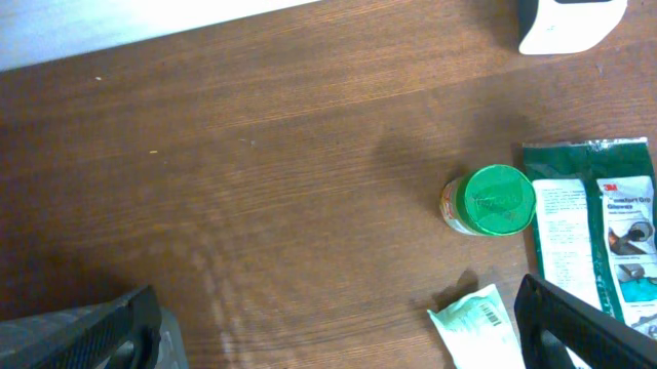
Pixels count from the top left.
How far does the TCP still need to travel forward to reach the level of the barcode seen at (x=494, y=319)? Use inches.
6.8 in in the pointing direction.
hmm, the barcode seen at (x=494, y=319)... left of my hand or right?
For the barcode seen at (x=494, y=319), it's right.
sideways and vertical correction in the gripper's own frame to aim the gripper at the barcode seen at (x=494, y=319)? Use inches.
Move 6.7 in to the right and 7.9 in down.
